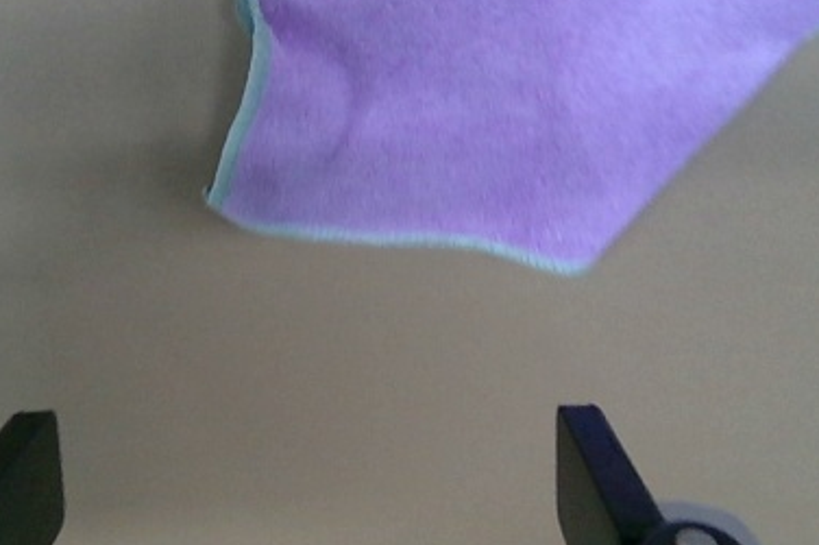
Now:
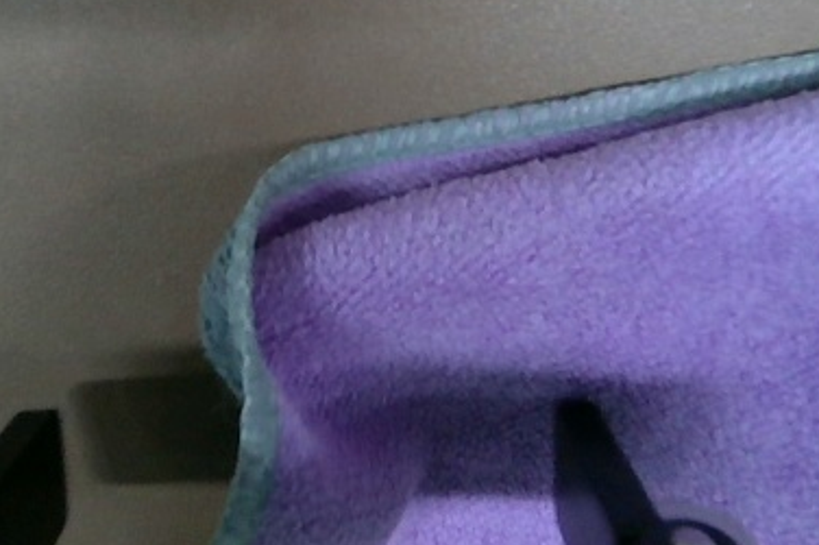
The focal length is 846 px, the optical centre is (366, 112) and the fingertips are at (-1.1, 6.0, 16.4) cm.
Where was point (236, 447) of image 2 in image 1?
[251, 60]
